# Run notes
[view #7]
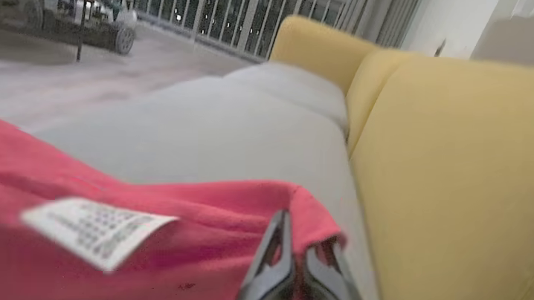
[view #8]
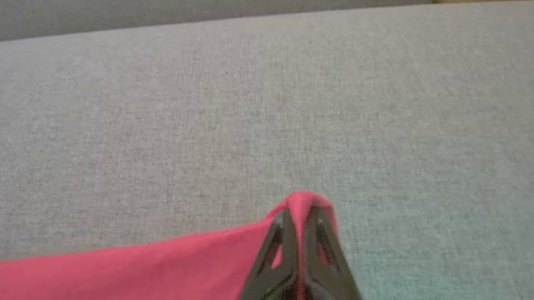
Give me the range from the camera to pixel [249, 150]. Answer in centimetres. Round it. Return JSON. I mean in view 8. {"answer_cm": 18}
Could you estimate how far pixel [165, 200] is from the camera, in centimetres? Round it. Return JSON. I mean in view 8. {"answer_cm": 16}
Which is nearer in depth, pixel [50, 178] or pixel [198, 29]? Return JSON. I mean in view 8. {"answer": "pixel [50, 178]"}
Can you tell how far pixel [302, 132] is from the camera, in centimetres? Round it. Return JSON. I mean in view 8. {"answer_cm": 18}
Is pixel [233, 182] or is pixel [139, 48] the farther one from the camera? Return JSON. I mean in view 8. {"answer": "pixel [139, 48]"}
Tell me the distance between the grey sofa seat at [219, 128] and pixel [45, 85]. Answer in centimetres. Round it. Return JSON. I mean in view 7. {"answer_cm": 136}
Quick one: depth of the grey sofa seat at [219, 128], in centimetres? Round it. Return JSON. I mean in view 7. {"answer_cm": 71}
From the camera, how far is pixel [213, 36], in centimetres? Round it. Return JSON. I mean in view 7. {"answer_cm": 380}
